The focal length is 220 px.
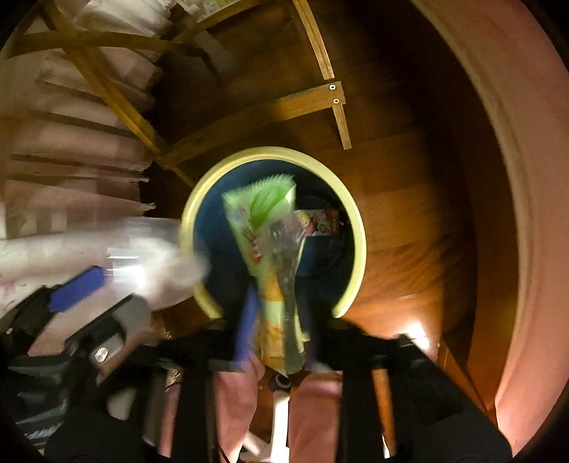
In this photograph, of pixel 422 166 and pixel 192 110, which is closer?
pixel 422 166

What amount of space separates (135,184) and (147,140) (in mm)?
254

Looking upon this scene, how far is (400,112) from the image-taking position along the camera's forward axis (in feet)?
1.255

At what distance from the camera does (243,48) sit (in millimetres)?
529

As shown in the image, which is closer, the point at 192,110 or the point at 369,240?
the point at 369,240

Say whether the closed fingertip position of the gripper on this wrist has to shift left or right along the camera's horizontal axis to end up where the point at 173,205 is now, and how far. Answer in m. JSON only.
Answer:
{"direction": "left", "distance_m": 0.325}

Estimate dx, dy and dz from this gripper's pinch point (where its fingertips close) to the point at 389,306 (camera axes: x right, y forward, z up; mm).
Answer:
(232, 276, -144)

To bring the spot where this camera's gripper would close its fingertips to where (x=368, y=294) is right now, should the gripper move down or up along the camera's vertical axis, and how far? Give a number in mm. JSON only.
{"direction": "down", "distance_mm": 114}

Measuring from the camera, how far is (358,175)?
0.420 m

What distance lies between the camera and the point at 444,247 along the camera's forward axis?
365mm

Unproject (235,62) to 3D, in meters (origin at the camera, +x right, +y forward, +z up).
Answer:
(-0.142, 0.538, 0.502)

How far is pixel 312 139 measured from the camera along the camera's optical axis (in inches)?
17.67

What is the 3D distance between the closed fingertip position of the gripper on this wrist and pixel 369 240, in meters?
0.337

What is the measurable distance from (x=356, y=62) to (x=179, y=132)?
1.835 ft

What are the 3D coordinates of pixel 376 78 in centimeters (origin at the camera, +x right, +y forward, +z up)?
(22.2, 39.3, 33.7)

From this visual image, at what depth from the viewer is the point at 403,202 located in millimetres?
394

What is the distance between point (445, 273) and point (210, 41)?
1014mm

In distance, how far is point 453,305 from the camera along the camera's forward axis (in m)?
0.355

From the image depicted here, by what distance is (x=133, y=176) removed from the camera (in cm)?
54.7

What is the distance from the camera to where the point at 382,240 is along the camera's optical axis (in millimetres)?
409

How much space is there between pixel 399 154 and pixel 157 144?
20.49 inches

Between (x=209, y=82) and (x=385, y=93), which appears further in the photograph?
(x=209, y=82)

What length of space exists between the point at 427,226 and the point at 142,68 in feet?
3.210

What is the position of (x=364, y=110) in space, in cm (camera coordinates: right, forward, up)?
(18.2, 40.8, 24.5)

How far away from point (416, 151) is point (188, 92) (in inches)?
27.47
